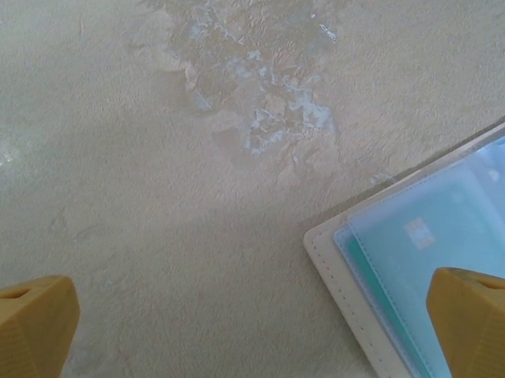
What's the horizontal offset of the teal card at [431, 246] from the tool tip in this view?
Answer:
Roughly 71 millimetres to the right for the teal card at [431, 246].
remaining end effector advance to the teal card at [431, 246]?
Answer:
Something like 39 millimetres.
